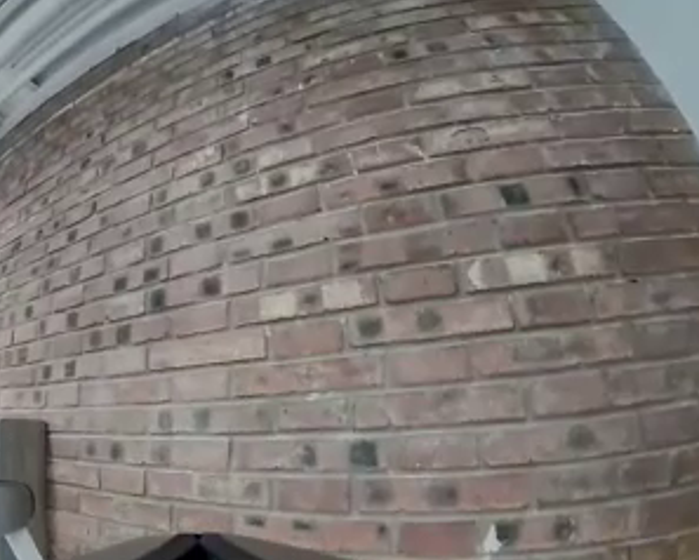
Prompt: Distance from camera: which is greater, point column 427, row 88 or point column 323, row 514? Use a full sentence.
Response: For point column 427, row 88 versus point column 323, row 514, the deeper object is point column 427, row 88.

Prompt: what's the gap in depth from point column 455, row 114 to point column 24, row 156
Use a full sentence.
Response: Subtracting the depth of point column 455, row 114 from that of point column 24, row 156 gives 257 millimeters.

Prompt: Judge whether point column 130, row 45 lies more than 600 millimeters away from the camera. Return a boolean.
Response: true

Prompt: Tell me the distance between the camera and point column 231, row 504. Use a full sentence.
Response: Relative to the camera, point column 231, row 504 sits at a depth of 461 millimeters.

